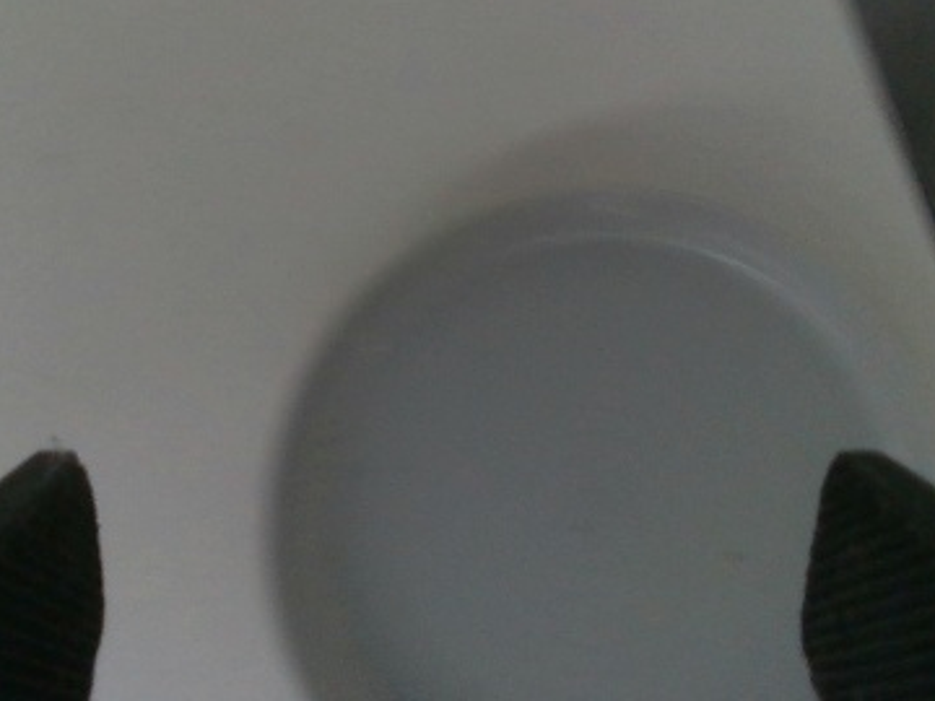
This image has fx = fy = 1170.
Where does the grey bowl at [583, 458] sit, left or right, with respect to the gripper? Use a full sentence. To line up with the grey bowl at [583, 458], the gripper must shift right.
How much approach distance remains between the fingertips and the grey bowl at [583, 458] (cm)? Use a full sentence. The remaining forward travel before the fingers are even with the grey bowl at [583, 458] is 19.6 centimeters.
